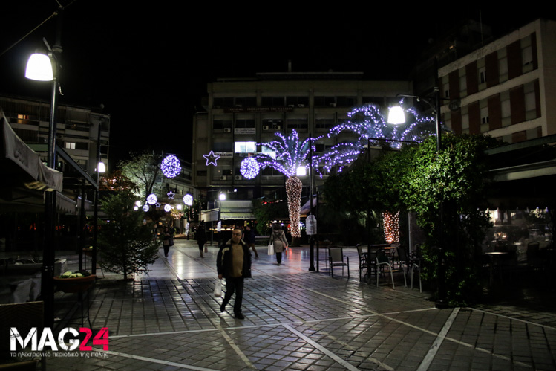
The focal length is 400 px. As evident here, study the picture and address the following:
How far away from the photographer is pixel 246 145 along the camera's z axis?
4947 centimetres

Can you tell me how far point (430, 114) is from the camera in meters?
39.0

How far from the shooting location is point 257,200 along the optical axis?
36.1 m

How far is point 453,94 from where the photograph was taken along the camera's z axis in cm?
3366

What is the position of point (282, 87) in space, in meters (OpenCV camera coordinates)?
(0.57, -12.46, 50.24)

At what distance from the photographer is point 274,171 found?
4912cm

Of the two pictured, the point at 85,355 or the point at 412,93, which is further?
the point at 412,93

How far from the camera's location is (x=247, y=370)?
460 cm

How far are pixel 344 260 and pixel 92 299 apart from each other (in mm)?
12103

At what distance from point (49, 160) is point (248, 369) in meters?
4.38

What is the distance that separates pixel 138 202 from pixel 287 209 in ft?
68.2

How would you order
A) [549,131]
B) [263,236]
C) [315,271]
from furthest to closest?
1. [263,236]
2. [549,131]
3. [315,271]

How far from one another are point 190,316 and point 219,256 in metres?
1.23

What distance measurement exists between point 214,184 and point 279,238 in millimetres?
32944

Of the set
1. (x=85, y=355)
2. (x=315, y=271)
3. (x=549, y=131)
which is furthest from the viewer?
(x=549, y=131)

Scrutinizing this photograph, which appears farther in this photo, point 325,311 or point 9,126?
point 325,311

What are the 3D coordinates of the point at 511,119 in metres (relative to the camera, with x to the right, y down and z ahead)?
(16.70, -4.72, 28.21)

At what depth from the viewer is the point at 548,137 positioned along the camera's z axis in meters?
6.33

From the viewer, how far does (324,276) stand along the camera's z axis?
12.9 m

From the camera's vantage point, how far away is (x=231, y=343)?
224 inches

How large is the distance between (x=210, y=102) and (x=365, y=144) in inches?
1044

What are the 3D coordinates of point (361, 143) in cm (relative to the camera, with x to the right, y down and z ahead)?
(641, -320, 3044)

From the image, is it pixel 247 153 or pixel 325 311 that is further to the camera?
pixel 247 153
